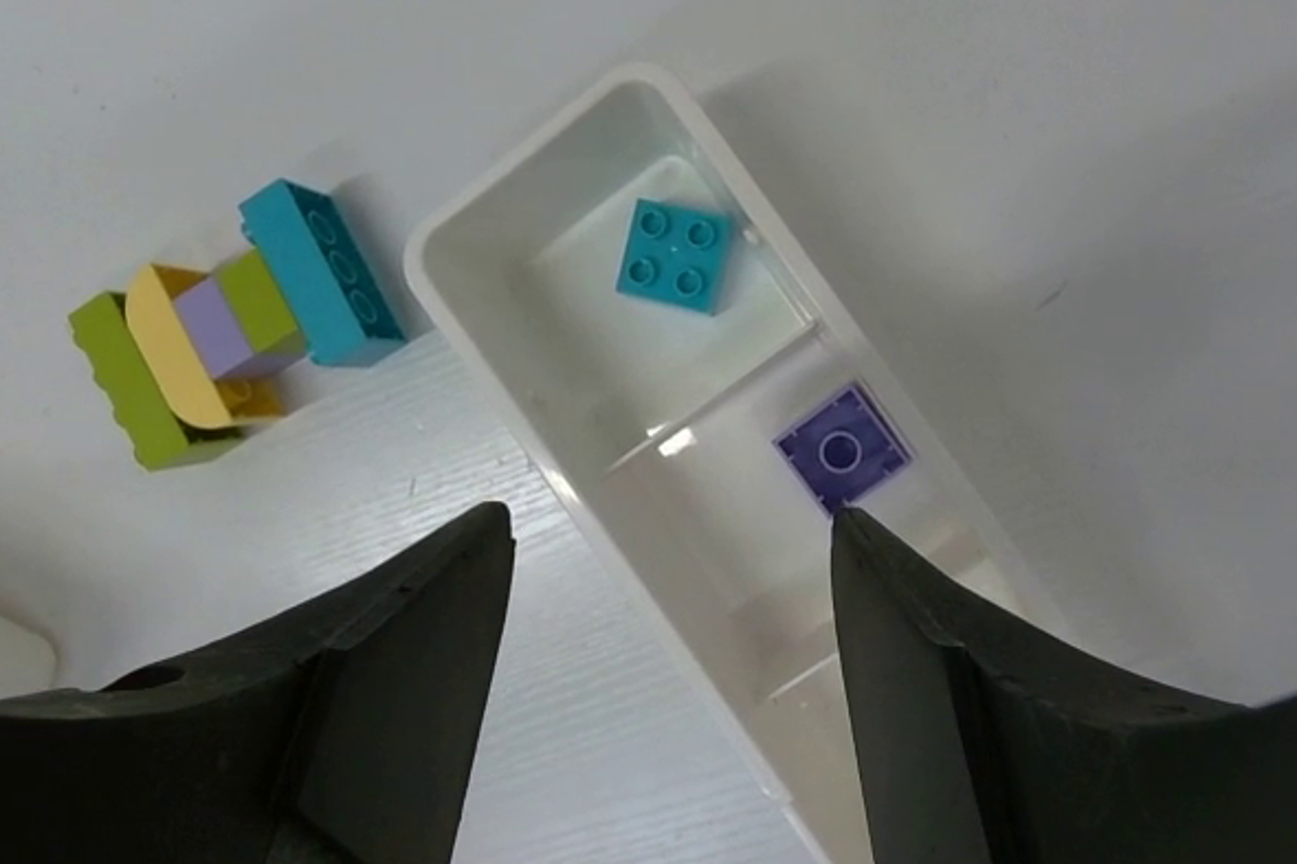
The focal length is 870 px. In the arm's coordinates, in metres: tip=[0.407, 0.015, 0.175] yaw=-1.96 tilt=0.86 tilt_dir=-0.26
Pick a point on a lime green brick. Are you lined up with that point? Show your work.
Lime green brick: pixel (253, 295)
Spot straight below the gripper: (756, 461)
Gap right in the picture ≈ -0.169 m
Gap up in the picture ≈ 0.057 m
Picture right, in the arm's axes = (cos(yaw), sin(yaw)) = (cos(-1.96), sin(-1.96)) = (-0.379, -0.925)
Picture up, in the arm's axes = (-sin(yaw), cos(yaw)) = (0.925, -0.379)
Move = gap right × picture right + gap up × picture up = -0.169 × (-0.379, -0.925) + 0.057 × (0.925, -0.379) = (0.117, 0.135) m
New position = tip + move = (0.407, 0.015) + (0.117, 0.135) = (0.524, 0.150) m
Length of the move = √(0.117² + 0.135²) = 0.179 m
Lined up (within 0.02 m)? 0.179 ≥ 0.02, so no
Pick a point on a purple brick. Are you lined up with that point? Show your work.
Purple brick: pixel (845, 449)
Spot straight below the gripper: (756, 461)
Gap right in the picture ≈ 0.030 m
Gap up in the picture ≈ 0.006 m
Picture right, in the arm's axes = (cos(yaw), sin(yaw)) = (cos(-1.96), sin(-1.96)) = (-0.379, -0.925)
Picture up, in the arm's axes = (-sin(yaw), cos(yaw)) = (0.925, -0.379)
Move = gap right × picture right + gap up × picture up = 0.030 × (-0.379, -0.925) + 0.006 × (0.925, -0.379) = (-0.006, -0.030) m
New position = tip + move = (0.407, 0.015) + (-0.006, -0.030) = (0.401, -0.015) m
Length of the move = √((-0.006)² + (-0.030)²) = 0.031 m
Lined up (within 0.02 m)? 0.031 ≥ 0.02, so no
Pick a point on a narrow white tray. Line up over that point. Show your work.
Narrow white tray: pixel (649, 410)
Spot straight below the gripper: (756, 461)
Gap right in the picture ≈ -0.039 m
Gap up in the picture ≈ 0.018 m
Picture right, in the arm's axes = (cos(yaw), sin(yaw)) = (cos(-1.96), sin(-1.96)) = (-0.379, -0.925)
Picture up, in the arm's axes = (-sin(yaw), cos(yaw)) = (0.925, -0.379)
Move = gap right × picture right + gap up × picture up = -0.039 × (-0.379, -0.925) + 0.018 × (0.925, -0.379) = (0.031, 0.029) m
New position = tip + move = (0.407, 0.015) + (0.031, 0.029) = (0.438, 0.044) m
Length of the move = √(0.031² + 0.029²) = 0.042 m
Lined up before the move (within 0.02 m)? 0.042 ≥ 0.02, so no
